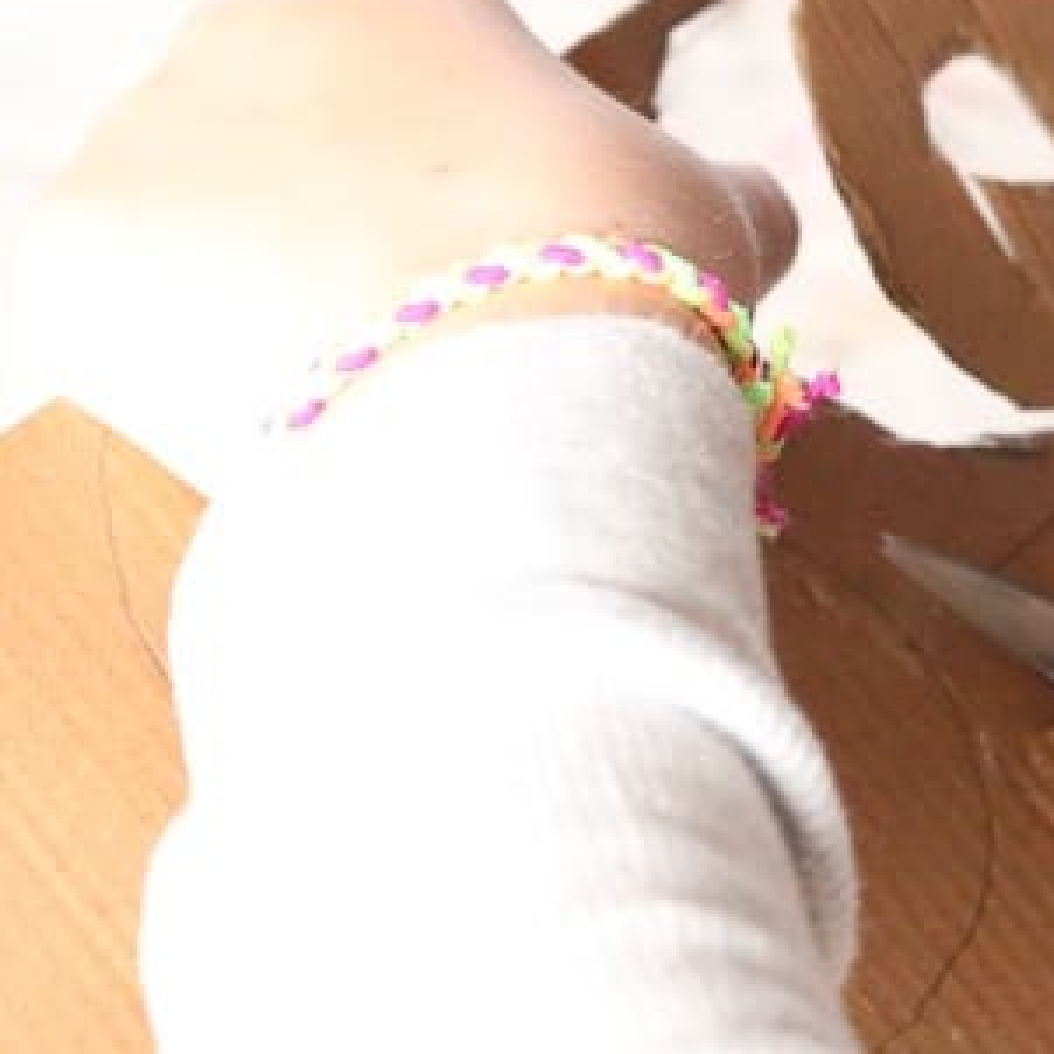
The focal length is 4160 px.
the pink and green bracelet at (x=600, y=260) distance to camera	0.438 meters
